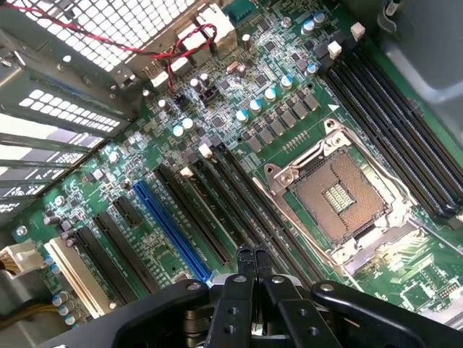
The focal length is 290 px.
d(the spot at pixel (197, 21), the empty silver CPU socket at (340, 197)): 16.0 centimetres
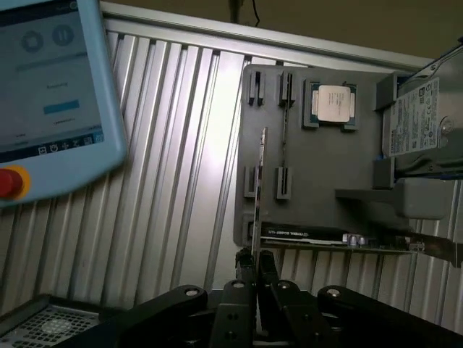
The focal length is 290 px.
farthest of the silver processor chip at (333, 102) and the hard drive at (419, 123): The silver processor chip
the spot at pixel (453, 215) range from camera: 34.4 centimetres
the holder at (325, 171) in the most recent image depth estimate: 33.3 centimetres
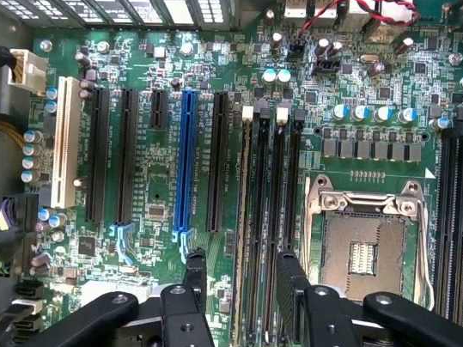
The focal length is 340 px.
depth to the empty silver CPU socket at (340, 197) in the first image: 21.0 centimetres
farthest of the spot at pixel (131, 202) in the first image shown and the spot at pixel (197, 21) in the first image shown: The spot at pixel (131, 202) in the first image shown
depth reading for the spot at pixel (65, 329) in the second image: 28.6 centimetres
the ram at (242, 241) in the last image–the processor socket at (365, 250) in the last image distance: 7.7 centimetres
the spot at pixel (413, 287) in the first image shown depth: 20.6 centimetres
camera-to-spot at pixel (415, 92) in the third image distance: 21.7 centimetres
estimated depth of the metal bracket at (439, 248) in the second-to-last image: 23.2 centimetres
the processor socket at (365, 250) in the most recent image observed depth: 21.8 centimetres
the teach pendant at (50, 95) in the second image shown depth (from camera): 30.9 centimetres
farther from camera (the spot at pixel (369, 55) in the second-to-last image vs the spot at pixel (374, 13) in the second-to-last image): The spot at pixel (374, 13) in the second-to-last image
